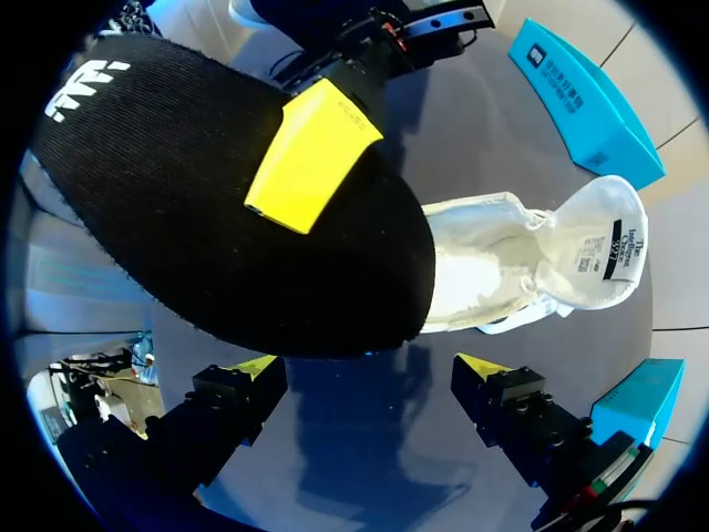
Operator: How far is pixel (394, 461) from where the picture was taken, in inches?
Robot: 7.4 inches
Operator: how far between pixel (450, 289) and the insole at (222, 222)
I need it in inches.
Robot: 7.7 inches
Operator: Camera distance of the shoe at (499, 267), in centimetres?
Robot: 19.9 centimetres
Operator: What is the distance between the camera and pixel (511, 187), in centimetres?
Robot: 23.5 centimetres
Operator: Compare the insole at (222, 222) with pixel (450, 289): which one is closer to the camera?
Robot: the insole at (222, 222)
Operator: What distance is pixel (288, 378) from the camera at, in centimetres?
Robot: 20.0 centimetres
